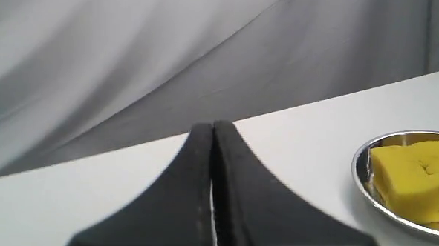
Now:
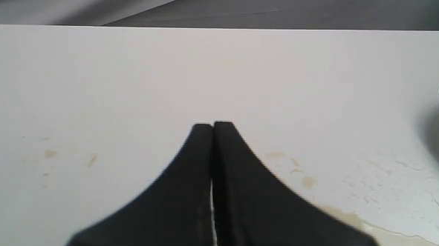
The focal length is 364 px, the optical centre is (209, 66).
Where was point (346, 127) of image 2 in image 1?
hidden
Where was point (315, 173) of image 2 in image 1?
out of view
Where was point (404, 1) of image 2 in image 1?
[323, 56]
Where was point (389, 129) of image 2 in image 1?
[321, 203]
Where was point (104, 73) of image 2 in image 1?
[88, 213]
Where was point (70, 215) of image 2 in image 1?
out of view
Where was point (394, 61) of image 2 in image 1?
[317, 134]
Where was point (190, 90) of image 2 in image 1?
hidden
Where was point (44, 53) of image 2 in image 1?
[30, 207]
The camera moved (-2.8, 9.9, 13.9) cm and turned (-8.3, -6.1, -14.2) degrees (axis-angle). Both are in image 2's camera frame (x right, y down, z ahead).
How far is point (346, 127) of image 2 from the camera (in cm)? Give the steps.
Match in image 1: hidden, so can't triangulate
Depth: about 43.6 cm
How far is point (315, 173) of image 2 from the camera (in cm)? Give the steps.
Match in image 1: out of view, so can't triangulate
Depth: about 37.3 cm
